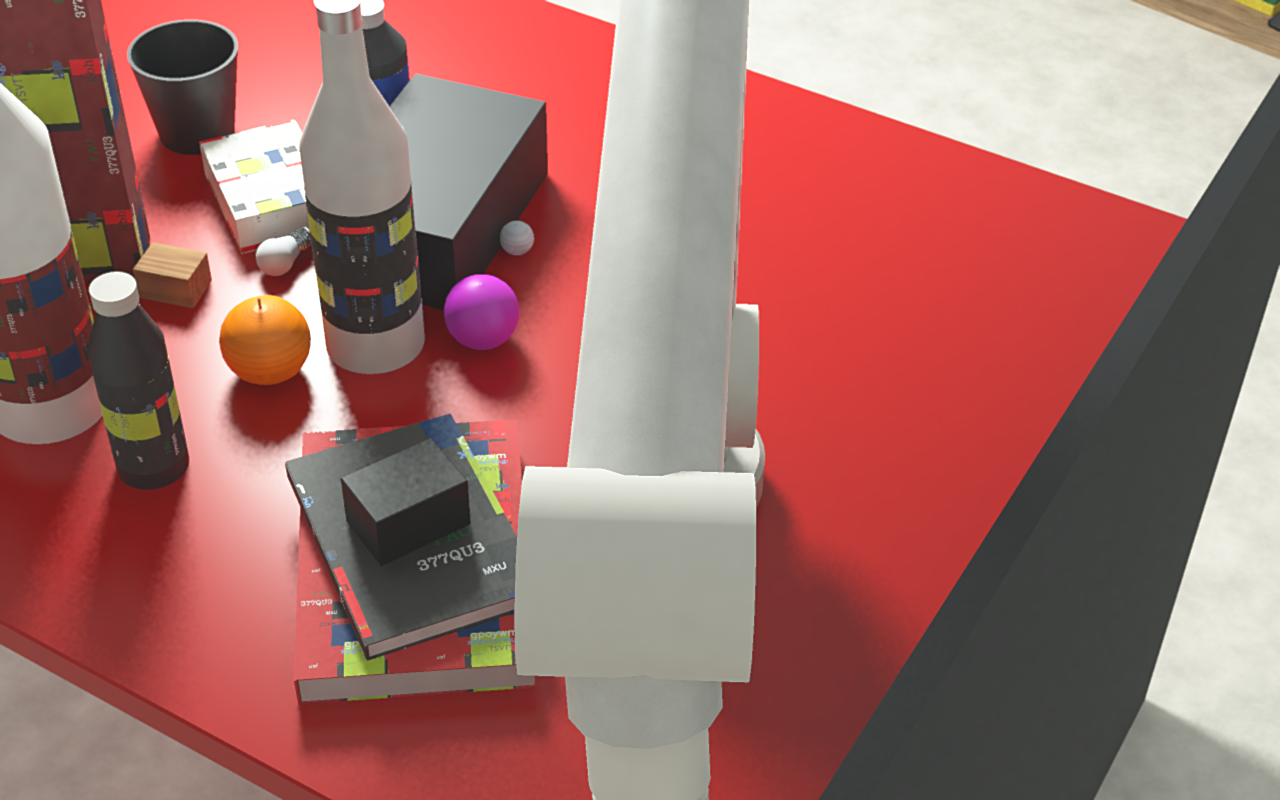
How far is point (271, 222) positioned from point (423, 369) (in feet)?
0.648

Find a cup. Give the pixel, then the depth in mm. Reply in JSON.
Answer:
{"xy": [189, 99], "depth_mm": 1606}

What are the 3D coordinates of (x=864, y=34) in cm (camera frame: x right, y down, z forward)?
(33.5, -54.6, 290.0)

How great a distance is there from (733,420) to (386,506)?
0.761 feet

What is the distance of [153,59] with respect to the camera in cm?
165.3

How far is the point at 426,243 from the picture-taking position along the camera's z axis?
147.2 cm

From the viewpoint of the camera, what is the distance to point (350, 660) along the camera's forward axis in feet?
4.036

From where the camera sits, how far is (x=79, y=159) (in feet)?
4.759

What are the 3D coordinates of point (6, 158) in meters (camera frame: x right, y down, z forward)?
(-0.407, -0.155, 1.247)

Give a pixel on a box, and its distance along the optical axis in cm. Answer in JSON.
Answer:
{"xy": [258, 182], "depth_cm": 157.2}

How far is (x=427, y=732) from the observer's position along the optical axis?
4.009ft

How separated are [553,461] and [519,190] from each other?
286 mm

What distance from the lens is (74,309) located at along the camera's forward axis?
1.352 metres

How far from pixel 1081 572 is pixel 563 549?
0.514 metres

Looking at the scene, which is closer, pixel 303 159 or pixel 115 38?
pixel 303 159

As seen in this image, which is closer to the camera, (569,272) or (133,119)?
(569,272)

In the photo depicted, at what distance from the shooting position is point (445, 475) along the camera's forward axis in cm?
126.9

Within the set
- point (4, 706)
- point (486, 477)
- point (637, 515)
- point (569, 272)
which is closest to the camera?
point (637, 515)

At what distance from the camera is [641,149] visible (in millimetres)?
1000
